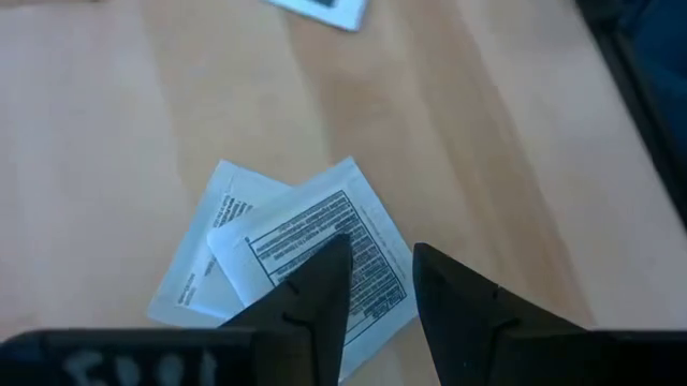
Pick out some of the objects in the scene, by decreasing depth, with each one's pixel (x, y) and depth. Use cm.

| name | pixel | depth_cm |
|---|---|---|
| white packet | [259, 249] | 10.3 |
| white packet | [194, 292] | 9.9 |

